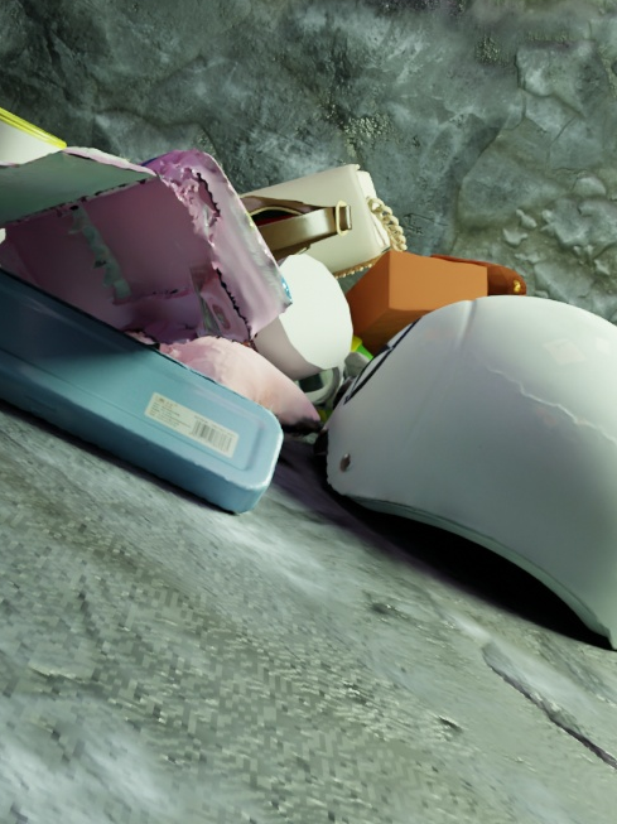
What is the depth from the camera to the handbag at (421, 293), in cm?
91.4
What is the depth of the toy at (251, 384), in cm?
67.4
